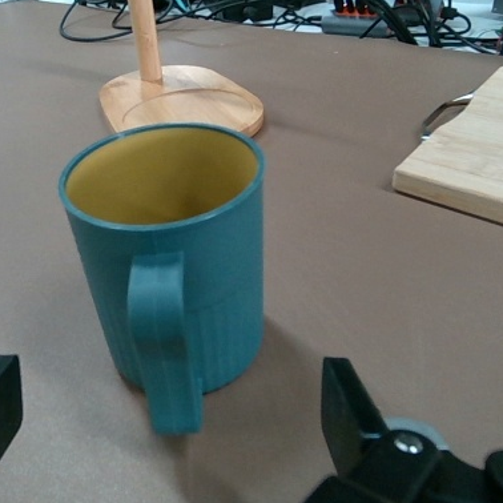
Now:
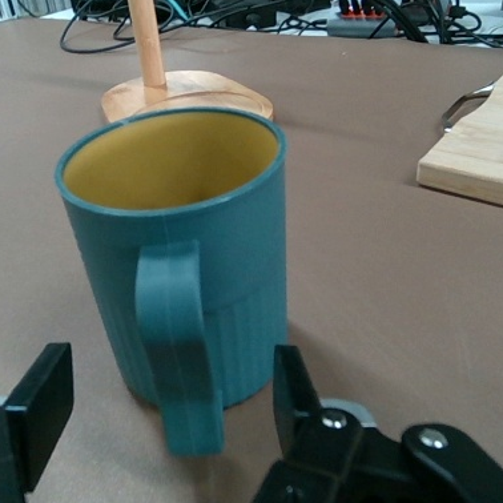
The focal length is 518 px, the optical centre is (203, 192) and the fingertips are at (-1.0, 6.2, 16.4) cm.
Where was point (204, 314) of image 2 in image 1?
[186, 315]
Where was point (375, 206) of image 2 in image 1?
[352, 210]
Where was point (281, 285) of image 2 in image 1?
[257, 287]
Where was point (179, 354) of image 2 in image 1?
[163, 349]
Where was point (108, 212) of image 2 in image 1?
[105, 225]
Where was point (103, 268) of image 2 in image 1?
[99, 270]
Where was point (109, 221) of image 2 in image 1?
[106, 232]
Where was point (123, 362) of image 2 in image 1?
[115, 351]
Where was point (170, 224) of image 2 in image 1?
[159, 238]
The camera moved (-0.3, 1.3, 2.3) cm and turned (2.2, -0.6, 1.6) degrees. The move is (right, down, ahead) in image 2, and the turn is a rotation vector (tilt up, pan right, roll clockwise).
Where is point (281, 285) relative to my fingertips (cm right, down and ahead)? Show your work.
Same point in image 1: (257, 287)
Lens distortion: small
Without the rotation = (257, 287) rotated by (-2.2, 0.6, -1.6) degrees = (266, 306)
Parallax in y = 306 - 285 = 21 px
Pixels from centre = 306 - 192 = 114 px
Depth = (focal length * move down - pixels from centre * move ahead) / parallax = (518 * 1.3 - 114 * 2.3) / 21 = (673.4 - 262.2) / 21 = 411.2 / 21 = 19.6 cm
Right of the camera = (x - centre x) * depth / focal length = (281 - 203) * 19.6 / 518 = 3.0 cm
Down from the camera = (y - centre y) * depth / focal length = (285 - 192) * 19.6 / 518 = 3.5 cm
Offset = (right, down, depth) - fingertips = (3.0, 3.5, 19.6) - (-1.0, 6.2, 16.4) = (4.0, -2.7, 3.2) cm
Between the fingers? no
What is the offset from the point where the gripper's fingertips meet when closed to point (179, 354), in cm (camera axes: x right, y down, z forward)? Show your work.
Same point in image 1: (163, 349)
Lens distortion: small
Without the rotation = (163, 349) rotated by (-2.2, 0.6, -1.6) degrees = (173, 372)
Parallax in y = 372 - 354 = 18 px
Pixels from centre = 372 - 192 = 180 px
Depth = (focal length * move down - pixels from centre * move ahead) / parallax = (518 * 1.3 - 180 * 2.3) / 18 = (673.4 - 414) / 18 = 259.4 / 18 = 14.4 cm
Right of the camera = (x - centre x) * depth / focal length = (179 - 203) * 14.4 / 518 = -0.7 cm
Down from the camera = (y - centre y) * depth / focal length = (354 - 192) * 14.4 / 518 = 4.5 cm
Offset = (right, down, depth) - fingertips = (-0.7, 4.5, 14.4) - (-1.0, 6.2, 16.4) = (0.3, -1.7, -2.0) cm
Between the fingers? no
